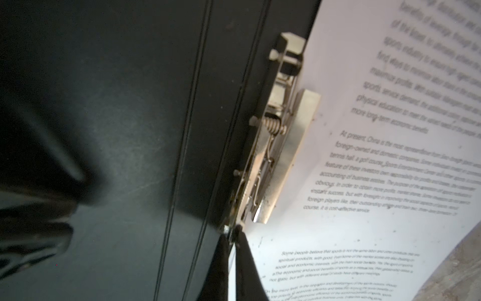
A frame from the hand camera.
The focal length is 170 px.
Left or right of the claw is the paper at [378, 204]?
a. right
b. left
a. right
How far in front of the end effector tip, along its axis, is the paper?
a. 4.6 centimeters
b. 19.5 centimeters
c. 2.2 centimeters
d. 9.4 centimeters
c. 2.2 centimeters
